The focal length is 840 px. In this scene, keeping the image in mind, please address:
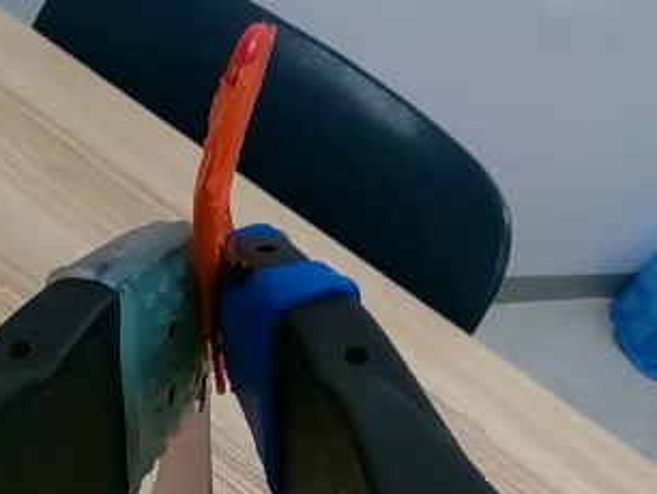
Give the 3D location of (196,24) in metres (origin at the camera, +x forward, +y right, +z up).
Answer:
(0.664, -0.106, 0.177)

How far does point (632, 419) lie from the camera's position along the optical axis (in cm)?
180.1

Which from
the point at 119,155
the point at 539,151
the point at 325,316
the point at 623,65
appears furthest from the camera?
the point at 539,151

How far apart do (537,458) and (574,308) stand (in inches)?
60.84

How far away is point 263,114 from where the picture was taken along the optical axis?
65.6 cm

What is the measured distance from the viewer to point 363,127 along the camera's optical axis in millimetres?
643

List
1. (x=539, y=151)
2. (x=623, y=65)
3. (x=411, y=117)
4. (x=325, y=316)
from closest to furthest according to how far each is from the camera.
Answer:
(x=325, y=316), (x=411, y=117), (x=623, y=65), (x=539, y=151)

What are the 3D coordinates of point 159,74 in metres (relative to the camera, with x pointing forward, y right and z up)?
(0.667, -0.135, 0.139)

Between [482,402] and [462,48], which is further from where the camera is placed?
[462,48]

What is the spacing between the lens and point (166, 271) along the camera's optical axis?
0.366 feet

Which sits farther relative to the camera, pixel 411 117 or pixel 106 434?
pixel 411 117

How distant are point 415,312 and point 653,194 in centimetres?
129.8

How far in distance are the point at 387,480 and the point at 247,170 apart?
1.978 feet

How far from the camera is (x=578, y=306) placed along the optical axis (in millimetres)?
2017

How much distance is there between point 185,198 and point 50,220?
0.10m

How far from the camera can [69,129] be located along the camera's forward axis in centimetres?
59.2

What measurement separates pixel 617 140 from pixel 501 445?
1.15 meters

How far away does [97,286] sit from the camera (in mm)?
100

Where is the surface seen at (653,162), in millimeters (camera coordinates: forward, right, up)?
(1649, 629, 165)

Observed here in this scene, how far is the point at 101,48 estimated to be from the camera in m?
0.67

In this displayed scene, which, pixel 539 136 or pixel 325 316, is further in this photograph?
pixel 539 136

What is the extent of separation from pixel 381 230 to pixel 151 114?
197mm

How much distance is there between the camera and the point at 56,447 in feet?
0.28
